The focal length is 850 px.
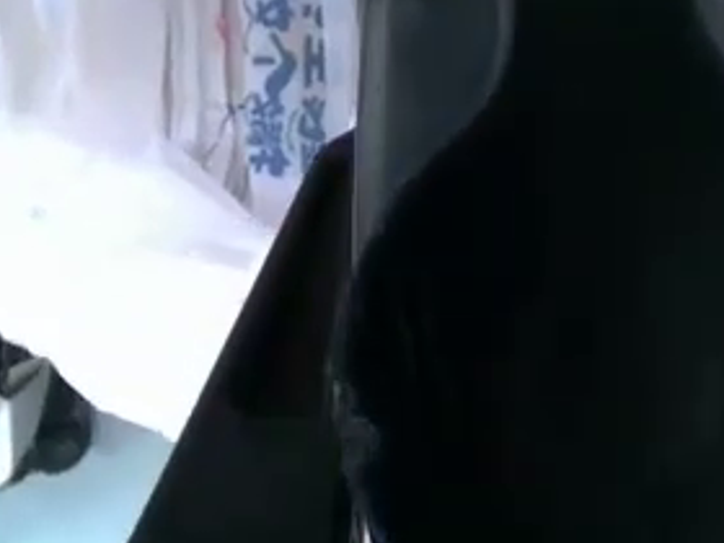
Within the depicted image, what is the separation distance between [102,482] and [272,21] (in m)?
1.769

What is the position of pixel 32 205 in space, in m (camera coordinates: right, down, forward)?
(-0.121, -0.025, 0.322)

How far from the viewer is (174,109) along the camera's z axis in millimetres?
403

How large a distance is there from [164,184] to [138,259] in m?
0.041

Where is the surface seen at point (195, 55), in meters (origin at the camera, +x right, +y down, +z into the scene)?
(-0.076, -0.100, 0.391)

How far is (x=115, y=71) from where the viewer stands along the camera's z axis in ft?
1.326

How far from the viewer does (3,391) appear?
5.802 feet

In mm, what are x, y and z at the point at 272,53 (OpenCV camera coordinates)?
(-37, -94, 359)

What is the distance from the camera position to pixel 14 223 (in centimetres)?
31.5

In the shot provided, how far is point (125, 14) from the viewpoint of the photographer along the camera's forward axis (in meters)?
0.398

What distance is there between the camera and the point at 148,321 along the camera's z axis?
33.8cm

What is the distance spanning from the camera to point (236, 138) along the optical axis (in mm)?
383

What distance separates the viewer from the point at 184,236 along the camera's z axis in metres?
0.297

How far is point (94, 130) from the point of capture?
14.57 inches
